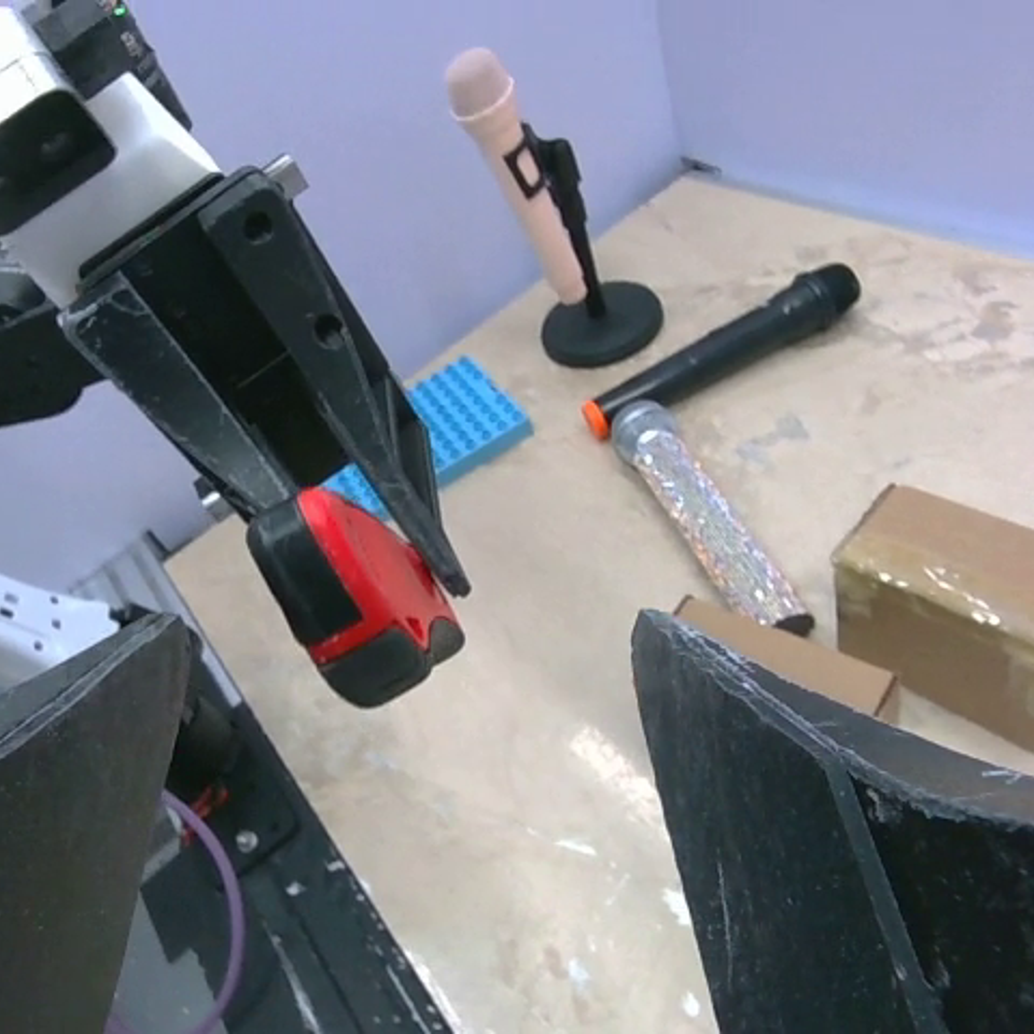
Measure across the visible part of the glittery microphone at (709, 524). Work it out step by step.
Actual size ≈ 3.7 cm
Endpoints: (688, 541), (731, 509)
Apparent size = √((731 − 688)² + (541 − 509)²) = 54 px
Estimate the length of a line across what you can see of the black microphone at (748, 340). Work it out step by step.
Actual size ≈ 24.0 cm
Endpoints: (595, 432), (855, 276)
Apparent size = √((855 − 595)² + (432 − 276)²) = 303 px
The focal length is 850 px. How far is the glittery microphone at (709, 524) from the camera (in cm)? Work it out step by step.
Depth = focal length × actual size ÷ apparent size = 850 × 3.7 ÷ 54 = 58.2 cm
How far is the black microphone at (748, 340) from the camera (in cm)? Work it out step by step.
Depth = focal length × actual size ÷ apparent size = 850 × 24.0 ÷ 303 = 67.3 cm
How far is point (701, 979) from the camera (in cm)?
43.4
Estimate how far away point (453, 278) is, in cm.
89.5
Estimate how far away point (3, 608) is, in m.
0.497
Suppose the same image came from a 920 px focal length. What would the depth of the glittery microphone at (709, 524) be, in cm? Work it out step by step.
Depth = focal length × actual size ÷ apparent size = 920 × 3.7 ÷ 54 = 63.0 cm
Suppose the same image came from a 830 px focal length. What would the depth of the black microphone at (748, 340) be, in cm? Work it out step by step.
Depth = focal length × actual size ÷ apparent size = 830 × 24.0 ÷ 303 = 65.7 cm
